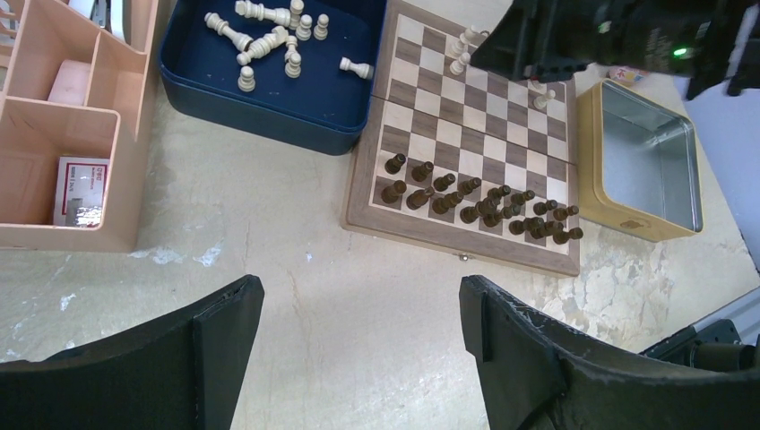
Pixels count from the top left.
What is the fingertip distance to the board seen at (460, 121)?
A: 54.1 inches
B: 26.9 inches
C: 13.4 inches
-> C
Along the gripper's forward direction, how far do the fingertips have left to the blue tray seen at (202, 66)?
A: 23.6 inches
B: 11.2 inches
-> B
Does the blue tray appear on the left or right relative to the tool tip?
A: right
B: left
-> B
